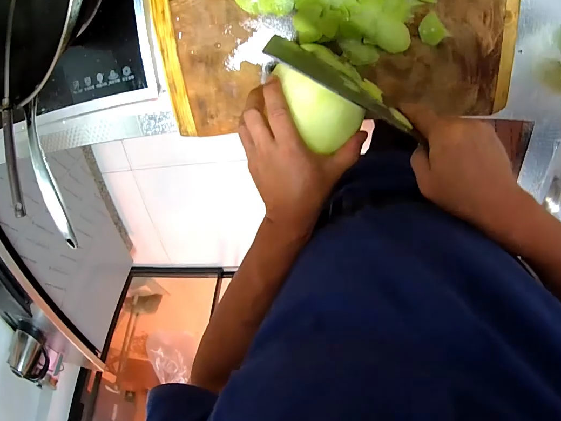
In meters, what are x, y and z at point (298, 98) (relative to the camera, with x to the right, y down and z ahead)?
(0.016, -0.112, 0.321)

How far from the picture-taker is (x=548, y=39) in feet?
1.151

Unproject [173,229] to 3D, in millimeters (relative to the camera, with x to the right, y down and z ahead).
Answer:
(-637, 114, 1899)

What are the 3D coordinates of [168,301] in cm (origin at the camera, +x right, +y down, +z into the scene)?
(-79.3, 61.8, 213.9)

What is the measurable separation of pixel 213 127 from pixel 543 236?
0.426 metres

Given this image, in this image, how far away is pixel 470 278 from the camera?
204 millimetres

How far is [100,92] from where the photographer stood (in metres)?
0.461

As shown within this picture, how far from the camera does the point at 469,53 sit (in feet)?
1.161

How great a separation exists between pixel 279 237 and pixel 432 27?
320 mm

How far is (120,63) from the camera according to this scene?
1.409ft

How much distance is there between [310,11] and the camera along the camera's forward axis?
33.9cm

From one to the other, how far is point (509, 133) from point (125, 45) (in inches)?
30.23

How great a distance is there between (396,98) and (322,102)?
0.493 feet

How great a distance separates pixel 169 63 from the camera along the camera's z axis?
1.312 feet

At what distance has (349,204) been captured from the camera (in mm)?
359

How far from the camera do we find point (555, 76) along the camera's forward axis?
0.395 metres
